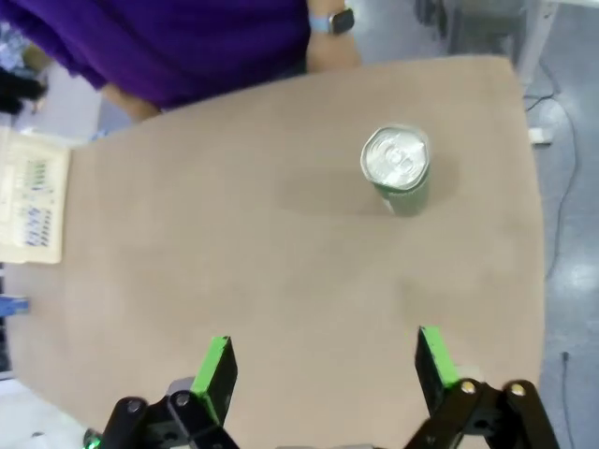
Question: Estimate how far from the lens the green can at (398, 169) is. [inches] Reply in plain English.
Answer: Relative to the camera, the green can at (398, 169) sits at a depth of 8.9 in.

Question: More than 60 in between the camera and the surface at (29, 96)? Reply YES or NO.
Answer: YES

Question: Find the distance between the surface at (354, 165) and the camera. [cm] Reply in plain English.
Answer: Relative to the camera, the surface at (354, 165) sits at a depth of 35.3 cm.

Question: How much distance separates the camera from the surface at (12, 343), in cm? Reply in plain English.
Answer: Along the camera's viewing axis, the surface at (12, 343) is 63.3 cm out.

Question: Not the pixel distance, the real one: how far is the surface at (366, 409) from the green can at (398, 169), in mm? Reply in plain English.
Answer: Going straight from the surface at (366, 409) to the green can at (398, 169) covers 251 mm.

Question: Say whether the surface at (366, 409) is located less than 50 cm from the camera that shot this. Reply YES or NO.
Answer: YES

